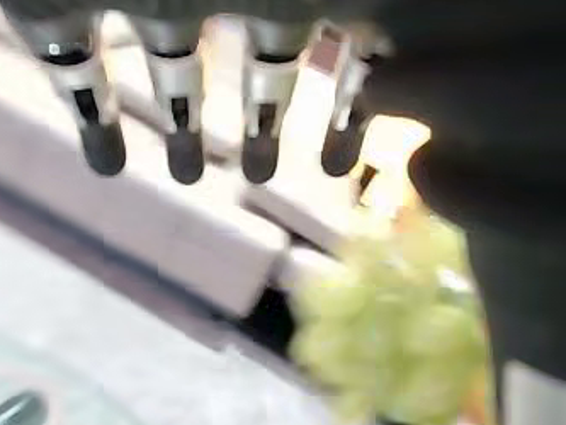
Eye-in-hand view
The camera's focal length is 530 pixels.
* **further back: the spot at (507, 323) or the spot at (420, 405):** The spot at (420, 405)
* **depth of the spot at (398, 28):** 0.079 metres
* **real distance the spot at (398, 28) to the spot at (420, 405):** 0.213 metres
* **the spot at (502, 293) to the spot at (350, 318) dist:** 0.143 metres
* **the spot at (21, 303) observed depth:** 1.218 metres
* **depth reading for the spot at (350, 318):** 0.258 metres
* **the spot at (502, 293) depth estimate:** 0.120 metres
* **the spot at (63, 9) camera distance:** 0.075 metres
